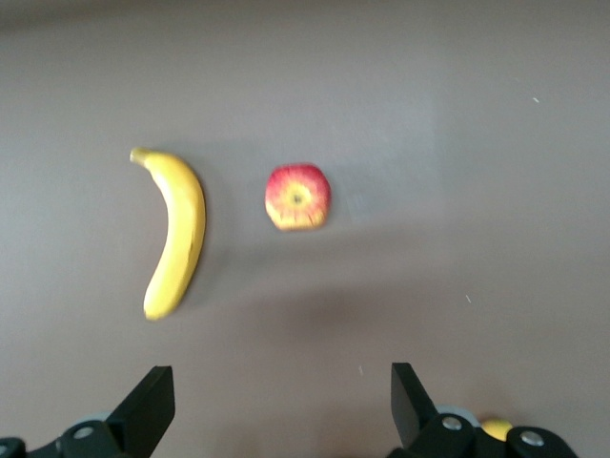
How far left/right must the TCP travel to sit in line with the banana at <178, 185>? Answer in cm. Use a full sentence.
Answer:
The lateral move that lines the hand up with the banana at <178, 185> is 12.7 centimetres to the left.
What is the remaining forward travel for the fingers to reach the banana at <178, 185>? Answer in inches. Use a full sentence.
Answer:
Counting only the direction the gripper points, the banana at <178, 185> is ahead of the jaw tips by 9.2 inches.
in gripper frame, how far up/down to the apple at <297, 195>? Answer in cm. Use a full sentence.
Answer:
In the gripper's own frame, the vertical correction needed to align with the apple at <297, 195> is 8.2 centimetres up.
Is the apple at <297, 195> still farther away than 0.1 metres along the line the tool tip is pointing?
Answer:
yes
